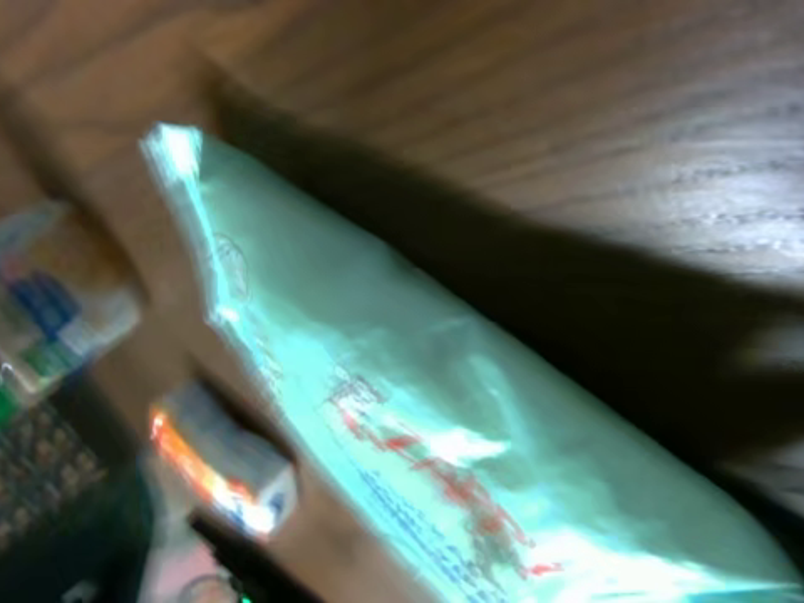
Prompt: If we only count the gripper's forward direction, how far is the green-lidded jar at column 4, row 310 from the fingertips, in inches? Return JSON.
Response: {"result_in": 4.3}

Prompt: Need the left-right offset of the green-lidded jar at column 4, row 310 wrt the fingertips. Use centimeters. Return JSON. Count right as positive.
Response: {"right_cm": -14.8}

